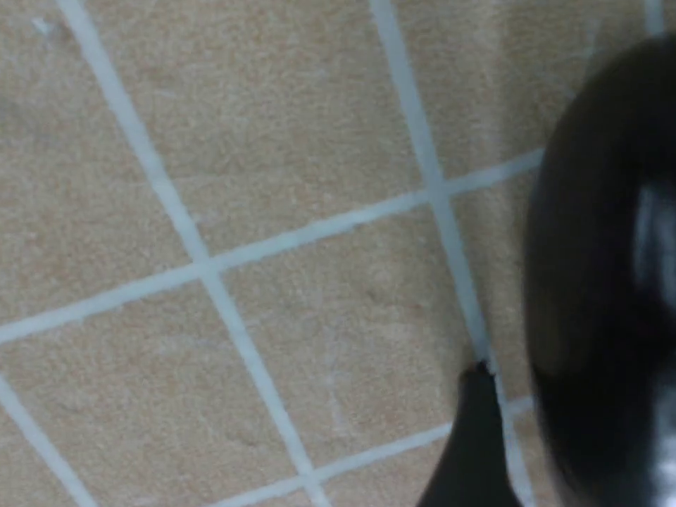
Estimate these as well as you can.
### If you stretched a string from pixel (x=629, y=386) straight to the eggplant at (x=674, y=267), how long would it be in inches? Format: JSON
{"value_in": 0.7}

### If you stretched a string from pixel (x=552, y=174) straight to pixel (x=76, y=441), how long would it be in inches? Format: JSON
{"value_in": 3.9}

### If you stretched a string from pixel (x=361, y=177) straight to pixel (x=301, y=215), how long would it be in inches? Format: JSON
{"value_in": 0.5}

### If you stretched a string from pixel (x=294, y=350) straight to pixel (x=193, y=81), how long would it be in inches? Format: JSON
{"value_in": 2.0}

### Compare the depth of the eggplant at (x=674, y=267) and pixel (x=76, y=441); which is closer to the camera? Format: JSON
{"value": "eggplant at (x=674, y=267)"}

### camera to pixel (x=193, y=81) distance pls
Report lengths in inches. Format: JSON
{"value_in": 4.0}

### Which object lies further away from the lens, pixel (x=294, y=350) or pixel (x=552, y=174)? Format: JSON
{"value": "pixel (x=294, y=350)"}

